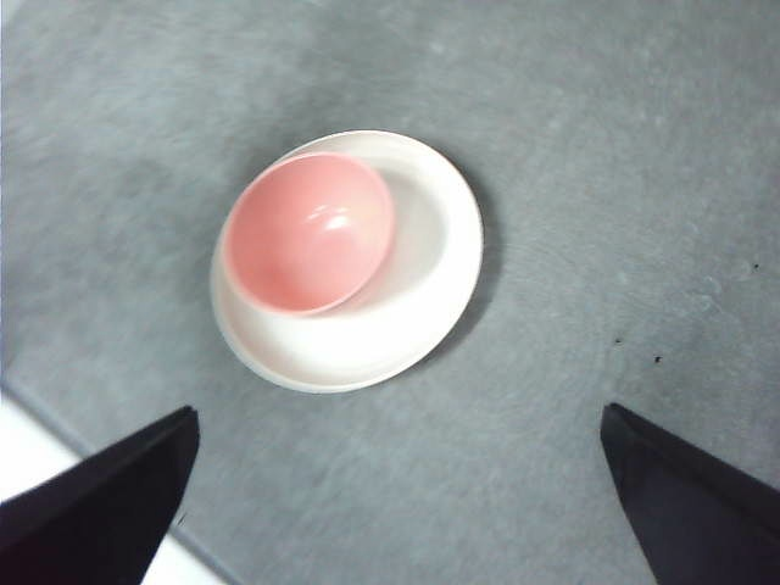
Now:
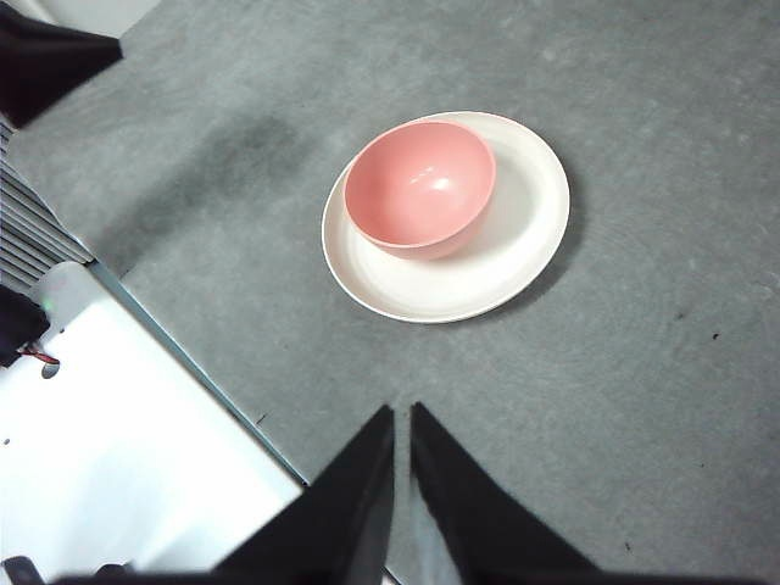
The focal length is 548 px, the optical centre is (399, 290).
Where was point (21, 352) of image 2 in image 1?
out of view
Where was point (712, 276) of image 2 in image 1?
[644, 288]
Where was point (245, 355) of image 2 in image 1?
hidden
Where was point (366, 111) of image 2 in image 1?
[247, 137]
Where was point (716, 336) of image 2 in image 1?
[658, 360]
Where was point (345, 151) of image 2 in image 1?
[231, 190]
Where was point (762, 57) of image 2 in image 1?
[669, 21]
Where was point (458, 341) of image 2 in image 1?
[386, 400]
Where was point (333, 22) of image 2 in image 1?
[196, 33]
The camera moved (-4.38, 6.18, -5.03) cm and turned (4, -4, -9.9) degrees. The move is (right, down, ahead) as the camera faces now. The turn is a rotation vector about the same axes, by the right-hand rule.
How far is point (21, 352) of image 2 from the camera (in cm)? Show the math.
In image 1: out of view, so can't triangulate
Depth ≈ 51.2 cm
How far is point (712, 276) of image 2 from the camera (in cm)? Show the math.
In image 1: (644, 288)
Lens distortion: small
Without the rotation = (644, 288) rotated by (-4, 4, 9.9) degrees = (686, 374)
Parallax in y = 374 - 276 = 98 px
Pixels from centre = 374 - 290 = 84 px
Depth = (focal length × move down - pixels from centre × move ahead) / parallax = (548 × 6.18 - 84 × (-5.03)) / 98 = (3386.64 - (-422.52)) / 98 = 3809.16 / 98 = 38.9 cm
